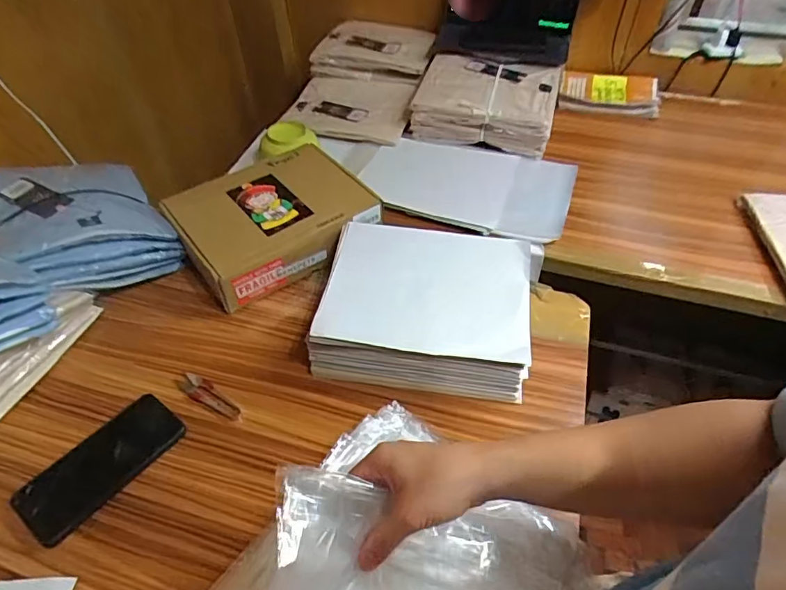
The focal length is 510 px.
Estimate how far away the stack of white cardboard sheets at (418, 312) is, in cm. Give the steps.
Edge pixels: (308, 329), (530, 327)
Actual size ≈ 29.0 cm
Apparent size = √((530 − 308)² + (329 − 327)²) = 222 px
Distance from the camera = focal length × actual size ÷ apparent size = 510 × 29.0 ÷ 222 = 66.6 cm
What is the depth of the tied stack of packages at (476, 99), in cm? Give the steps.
Edge pixels: (414, 92), (554, 115)
Actual size ≈ 27.9 cm
Apparent size = √((554 − 414)² + (115 − 92)²) = 142 px
Distance from the camera = focal length × actual size ÷ apparent size = 510 × 27.9 ÷ 142 = 100.2 cm
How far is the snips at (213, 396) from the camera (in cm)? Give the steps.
Edge pixels: (179, 380), (241, 415)
Actual size ≈ 8.5 cm
Apparent size = √((241 − 179)² + (415 − 380)²) = 71 px
Distance from the camera = focal length × actual size ÷ apparent size = 510 × 8.5 ÷ 71 = 61.1 cm
